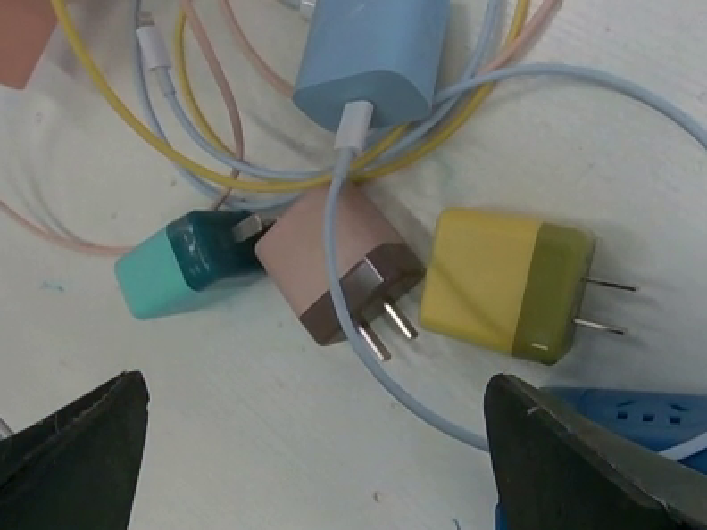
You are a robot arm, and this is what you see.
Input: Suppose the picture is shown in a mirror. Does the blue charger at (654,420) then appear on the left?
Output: yes
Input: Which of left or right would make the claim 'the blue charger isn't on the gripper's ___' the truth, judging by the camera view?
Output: left
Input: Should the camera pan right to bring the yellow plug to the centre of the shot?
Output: yes
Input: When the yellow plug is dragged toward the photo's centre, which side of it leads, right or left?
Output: left
